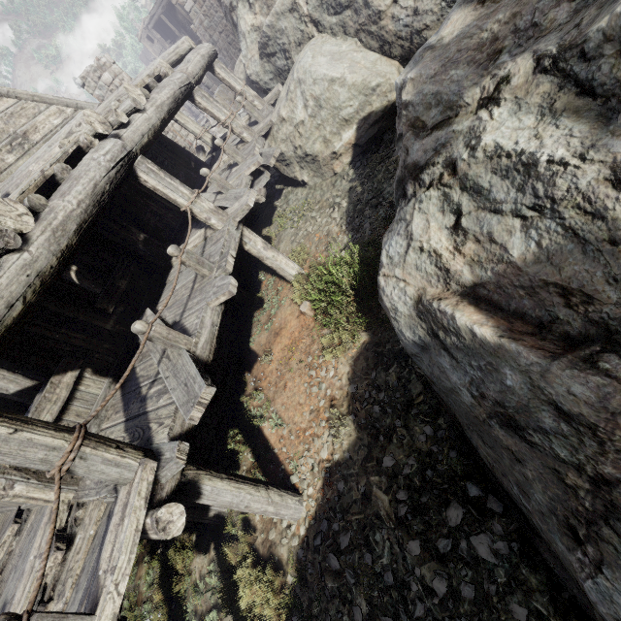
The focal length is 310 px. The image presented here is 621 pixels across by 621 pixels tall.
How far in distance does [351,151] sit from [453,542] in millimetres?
8001

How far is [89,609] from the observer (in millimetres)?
2840

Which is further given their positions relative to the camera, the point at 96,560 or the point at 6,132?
the point at 6,132

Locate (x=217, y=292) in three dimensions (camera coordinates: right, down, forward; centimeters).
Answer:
(-143, -28, 480)

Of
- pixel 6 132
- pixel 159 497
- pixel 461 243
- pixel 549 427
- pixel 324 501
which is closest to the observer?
pixel 549 427

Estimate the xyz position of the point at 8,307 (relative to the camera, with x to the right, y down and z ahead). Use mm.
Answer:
(-3188, -36, 3275)

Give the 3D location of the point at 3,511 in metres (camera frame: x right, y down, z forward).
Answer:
(-6.55, 4.30, 6.62)

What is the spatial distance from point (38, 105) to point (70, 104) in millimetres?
777

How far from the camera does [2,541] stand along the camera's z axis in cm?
523

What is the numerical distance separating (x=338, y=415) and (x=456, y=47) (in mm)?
4666

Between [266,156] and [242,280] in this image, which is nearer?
[266,156]

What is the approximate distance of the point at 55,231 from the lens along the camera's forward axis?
12.9 ft

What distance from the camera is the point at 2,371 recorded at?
7945mm

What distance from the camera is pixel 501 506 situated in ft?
10.0

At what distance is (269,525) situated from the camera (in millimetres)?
5027

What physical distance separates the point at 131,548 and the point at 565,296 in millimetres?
4139

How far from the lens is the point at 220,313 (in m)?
4.98

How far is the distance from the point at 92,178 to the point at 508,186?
5.28 metres

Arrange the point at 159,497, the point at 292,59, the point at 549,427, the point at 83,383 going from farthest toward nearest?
the point at 292,59 → the point at 83,383 → the point at 159,497 → the point at 549,427

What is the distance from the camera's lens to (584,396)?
170cm

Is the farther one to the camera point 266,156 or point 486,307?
point 266,156

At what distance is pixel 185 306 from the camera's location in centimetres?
538

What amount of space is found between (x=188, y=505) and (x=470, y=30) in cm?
724
